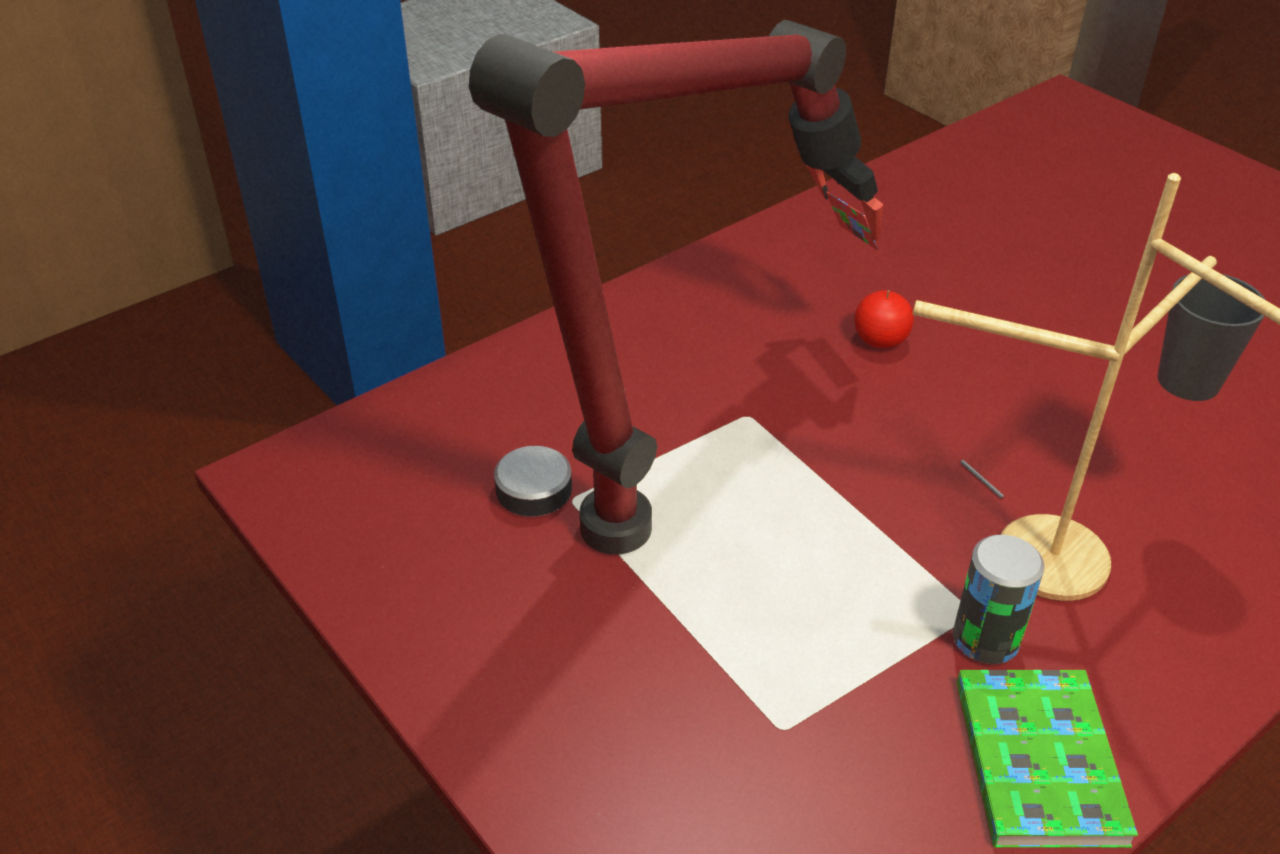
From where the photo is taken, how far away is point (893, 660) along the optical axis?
1.26m

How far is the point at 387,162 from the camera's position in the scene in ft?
7.84

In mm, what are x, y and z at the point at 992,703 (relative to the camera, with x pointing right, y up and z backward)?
(330, -259, -1201)

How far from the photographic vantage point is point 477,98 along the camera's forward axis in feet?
3.17

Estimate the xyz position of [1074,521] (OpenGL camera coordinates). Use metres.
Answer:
(0.469, -0.102, -1.386)

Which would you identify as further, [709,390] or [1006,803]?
[709,390]

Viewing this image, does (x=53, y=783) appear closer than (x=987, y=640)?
No

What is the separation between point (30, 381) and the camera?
2.85 meters

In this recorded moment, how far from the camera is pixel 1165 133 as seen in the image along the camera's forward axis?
204.2 cm

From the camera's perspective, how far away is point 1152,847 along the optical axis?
200.3 cm

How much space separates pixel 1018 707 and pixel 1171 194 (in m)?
0.48

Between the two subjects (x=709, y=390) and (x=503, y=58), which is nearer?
(x=503, y=58)

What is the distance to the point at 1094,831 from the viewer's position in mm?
1102

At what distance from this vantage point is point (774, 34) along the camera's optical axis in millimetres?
1324

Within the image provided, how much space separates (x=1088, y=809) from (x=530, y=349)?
0.85 meters

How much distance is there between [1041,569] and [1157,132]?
113.8 cm

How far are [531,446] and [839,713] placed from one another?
0.46 m
